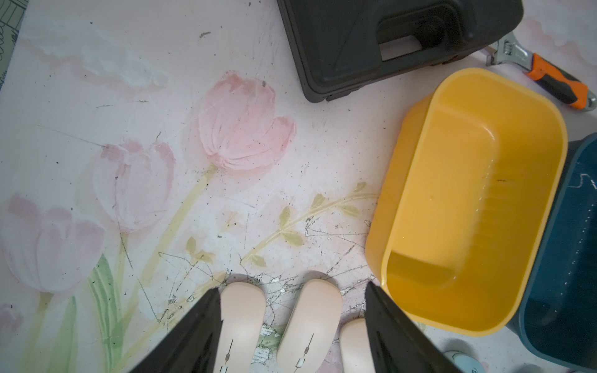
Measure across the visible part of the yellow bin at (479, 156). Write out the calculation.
True size ≈ 24.2 cm
Edge pixels: (426, 324), (503, 78)
Size in pixels = sqrt((503 - 426)^2 + (324 - 78)^2) = 258 px
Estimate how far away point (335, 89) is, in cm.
20.8
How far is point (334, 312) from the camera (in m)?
0.248
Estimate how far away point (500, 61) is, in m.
0.268
